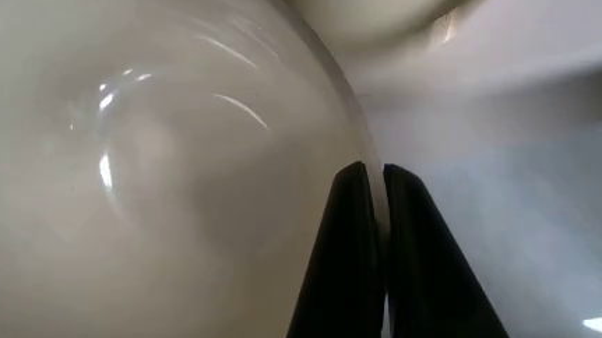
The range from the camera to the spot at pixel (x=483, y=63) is 10.2in.
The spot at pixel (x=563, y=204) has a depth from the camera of 21.7in.
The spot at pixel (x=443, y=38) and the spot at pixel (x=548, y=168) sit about 14.9in from each other.
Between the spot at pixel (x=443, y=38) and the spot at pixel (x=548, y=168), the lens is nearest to the spot at pixel (x=443, y=38).
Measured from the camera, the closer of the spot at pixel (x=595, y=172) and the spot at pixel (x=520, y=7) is the spot at pixel (x=520, y=7).
